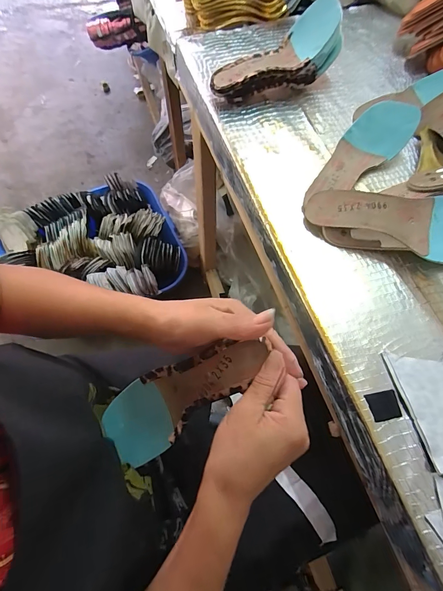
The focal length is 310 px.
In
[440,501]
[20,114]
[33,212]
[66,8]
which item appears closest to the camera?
[440,501]

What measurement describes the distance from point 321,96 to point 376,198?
272 millimetres

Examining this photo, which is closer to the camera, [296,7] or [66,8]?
[296,7]

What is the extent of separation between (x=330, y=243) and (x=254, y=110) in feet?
0.917

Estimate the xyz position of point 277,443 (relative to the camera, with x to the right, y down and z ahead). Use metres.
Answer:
(0.043, 0.114, 0.242)

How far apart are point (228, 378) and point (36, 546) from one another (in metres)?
0.184

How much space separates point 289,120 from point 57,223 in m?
0.881

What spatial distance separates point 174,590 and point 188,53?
30.56 inches

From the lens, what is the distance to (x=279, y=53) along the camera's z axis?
20.41 inches

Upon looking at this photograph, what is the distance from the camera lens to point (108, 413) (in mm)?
355

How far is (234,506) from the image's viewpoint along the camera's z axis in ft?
0.800

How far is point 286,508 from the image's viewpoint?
41.3 centimetres

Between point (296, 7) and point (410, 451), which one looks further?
point (296, 7)

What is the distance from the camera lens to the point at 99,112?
1.622 meters

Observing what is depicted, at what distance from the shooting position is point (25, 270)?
0.355 metres

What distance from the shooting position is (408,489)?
0.297 meters

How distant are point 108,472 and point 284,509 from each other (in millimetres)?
255

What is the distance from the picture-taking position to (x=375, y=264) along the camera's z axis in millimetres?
402

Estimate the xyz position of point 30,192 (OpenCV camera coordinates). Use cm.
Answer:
(-83.5, -44.8, 136.8)

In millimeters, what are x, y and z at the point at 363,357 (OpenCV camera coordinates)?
(159, 69, 350)

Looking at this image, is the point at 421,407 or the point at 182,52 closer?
the point at 421,407

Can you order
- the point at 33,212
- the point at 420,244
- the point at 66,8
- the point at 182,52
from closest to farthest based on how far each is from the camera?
the point at 420,244 → the point at 182,52 → the point at 33,212 → the point at 66,8

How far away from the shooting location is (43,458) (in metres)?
0.223
